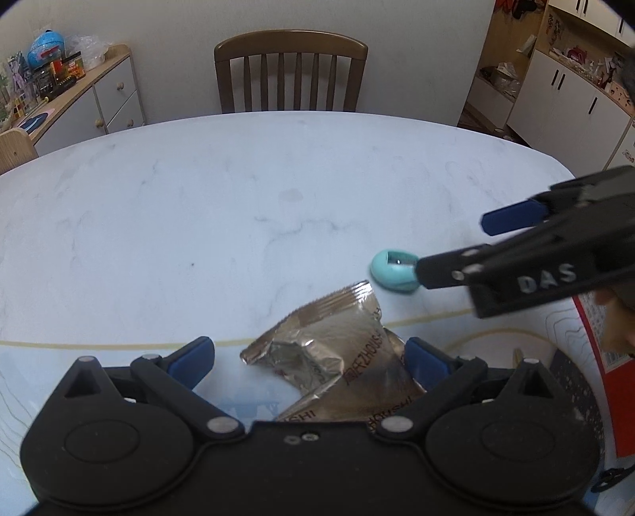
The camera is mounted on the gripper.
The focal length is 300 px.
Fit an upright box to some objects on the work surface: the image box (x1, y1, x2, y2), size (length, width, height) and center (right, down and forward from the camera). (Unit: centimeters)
1. turquoise pencil sharpener: [370, 250, 420, 293]; [3.3, 2.4, 2.0]; [5.4, 1.1, 20.7] cm

